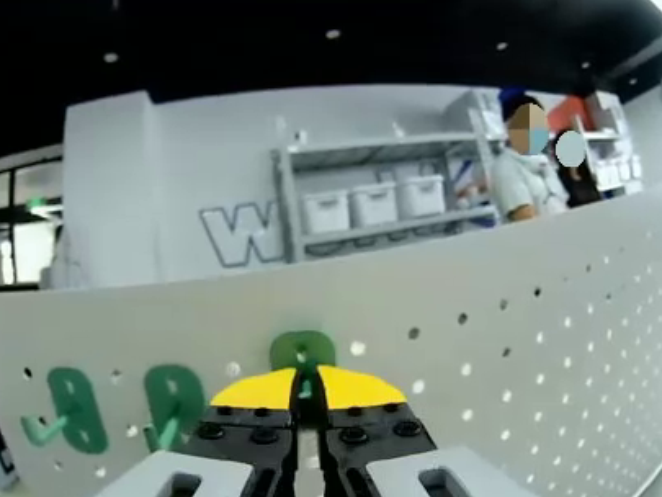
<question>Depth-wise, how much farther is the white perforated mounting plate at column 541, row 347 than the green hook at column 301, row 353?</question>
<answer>4 centimetres</answer>
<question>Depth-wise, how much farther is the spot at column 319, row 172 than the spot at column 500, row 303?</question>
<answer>246 centimetres</answer>
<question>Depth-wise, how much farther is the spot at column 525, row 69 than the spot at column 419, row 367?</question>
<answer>270 centimetres</answer>
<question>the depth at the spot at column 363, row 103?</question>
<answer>281 centimetres</answer>
